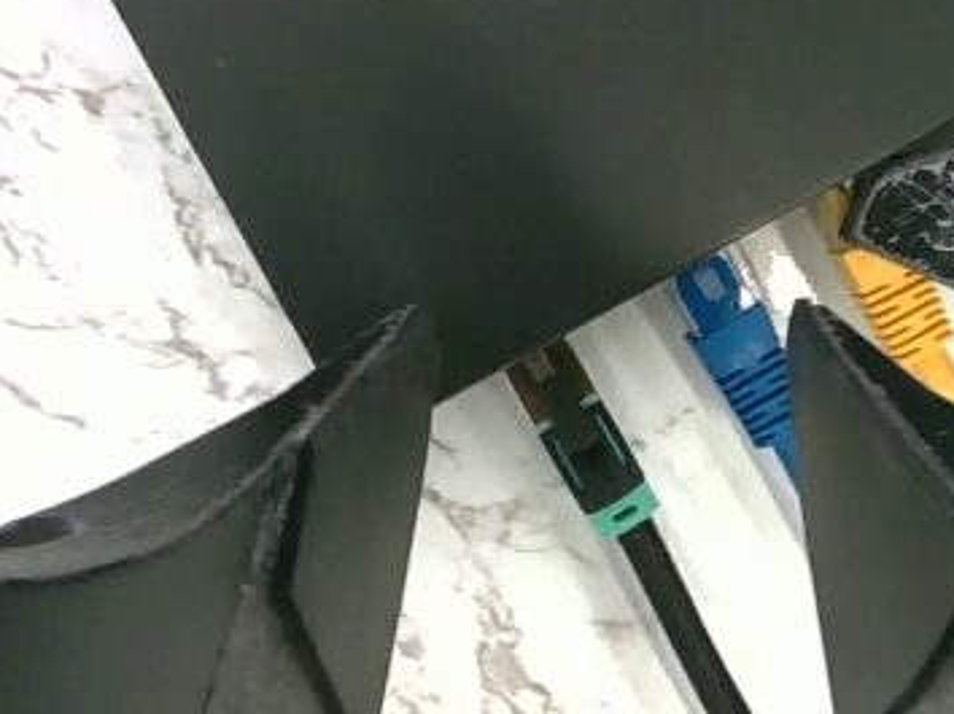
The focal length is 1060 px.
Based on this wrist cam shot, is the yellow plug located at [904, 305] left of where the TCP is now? No
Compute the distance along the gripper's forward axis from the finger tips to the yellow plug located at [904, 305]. ~17 millimetres
